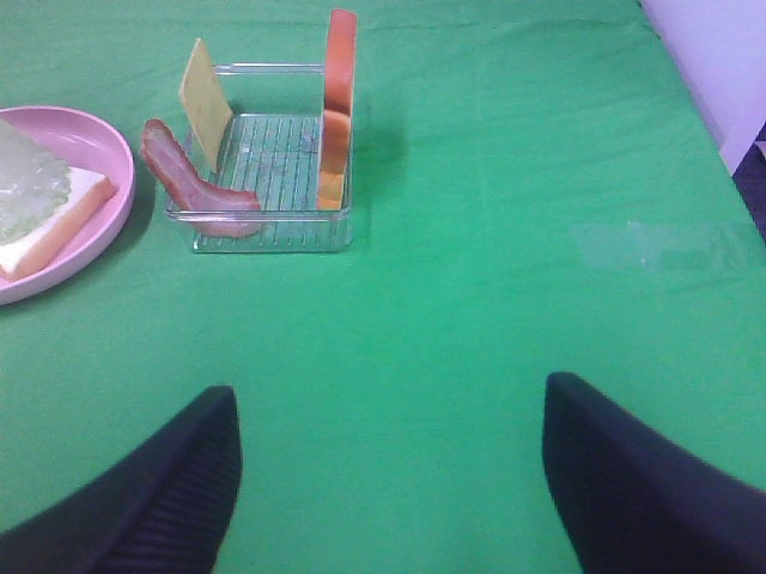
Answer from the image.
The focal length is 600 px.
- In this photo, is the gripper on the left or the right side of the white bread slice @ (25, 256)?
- right
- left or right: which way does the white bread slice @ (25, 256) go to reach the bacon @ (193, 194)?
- right
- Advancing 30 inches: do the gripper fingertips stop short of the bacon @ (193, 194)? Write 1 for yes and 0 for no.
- 0
